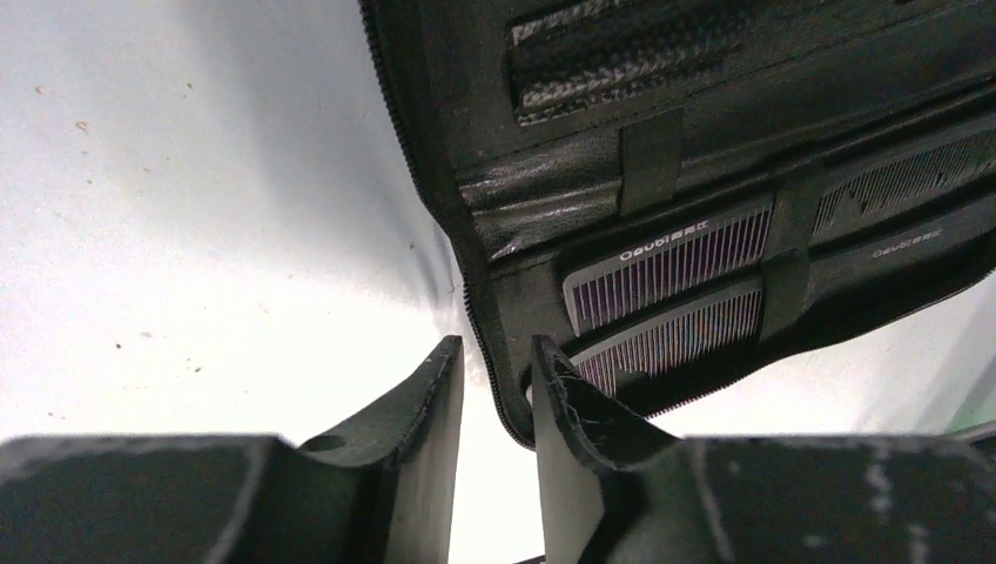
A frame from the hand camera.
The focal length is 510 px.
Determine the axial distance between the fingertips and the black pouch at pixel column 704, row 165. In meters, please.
0.039 m
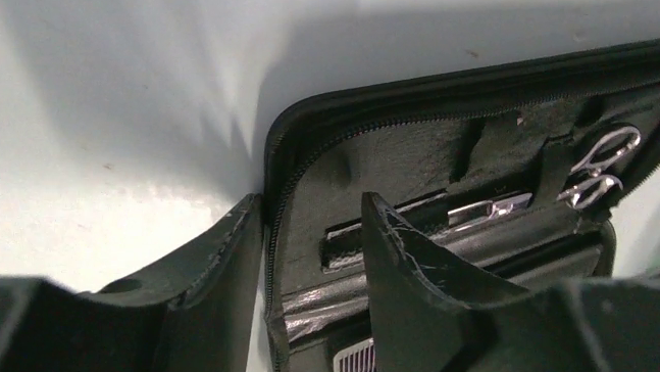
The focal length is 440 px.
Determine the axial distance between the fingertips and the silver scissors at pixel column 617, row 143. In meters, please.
0.053 m
